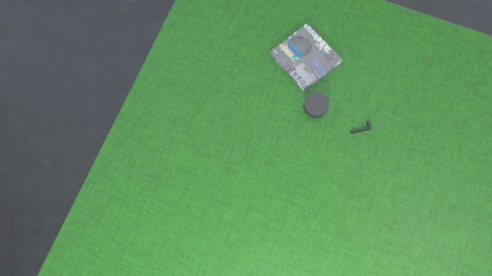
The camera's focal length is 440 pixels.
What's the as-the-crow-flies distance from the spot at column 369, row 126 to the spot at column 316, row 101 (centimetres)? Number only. 10.7
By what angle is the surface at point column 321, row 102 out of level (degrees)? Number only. 0
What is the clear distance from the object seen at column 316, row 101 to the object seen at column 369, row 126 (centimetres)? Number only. 5.4
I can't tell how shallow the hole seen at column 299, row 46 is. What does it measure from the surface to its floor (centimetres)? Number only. 0.8
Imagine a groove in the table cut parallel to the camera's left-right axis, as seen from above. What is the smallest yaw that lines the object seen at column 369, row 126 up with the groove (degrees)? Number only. 13
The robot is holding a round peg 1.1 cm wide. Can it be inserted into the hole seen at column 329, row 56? Yes
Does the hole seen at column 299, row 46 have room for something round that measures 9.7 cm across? No
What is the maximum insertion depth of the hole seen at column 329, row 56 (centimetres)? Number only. 0.4
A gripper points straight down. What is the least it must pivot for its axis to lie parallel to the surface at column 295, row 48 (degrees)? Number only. 89
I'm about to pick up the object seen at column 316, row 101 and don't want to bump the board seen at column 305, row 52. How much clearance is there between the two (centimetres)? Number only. 1.3
